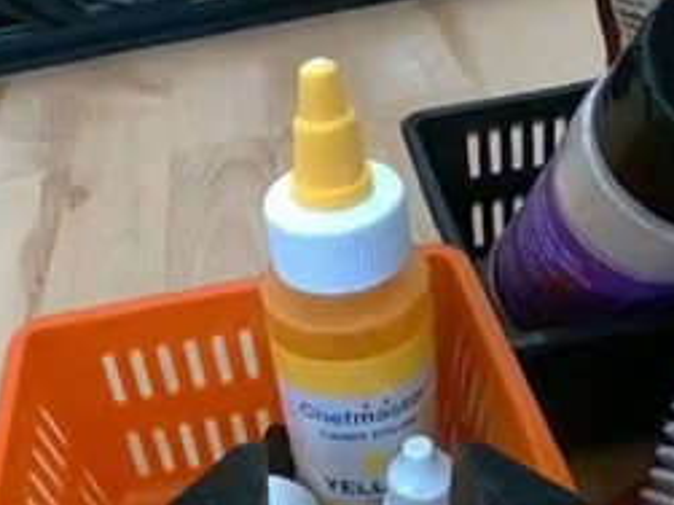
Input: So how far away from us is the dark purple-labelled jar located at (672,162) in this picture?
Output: 0.163 m
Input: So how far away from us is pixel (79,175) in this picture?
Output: 0.388 m
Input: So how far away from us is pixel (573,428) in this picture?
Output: 0.216 m
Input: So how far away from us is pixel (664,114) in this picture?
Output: 0.161 m
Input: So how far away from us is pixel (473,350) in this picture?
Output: 0.193 m
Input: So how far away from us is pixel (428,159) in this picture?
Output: 0.280 m
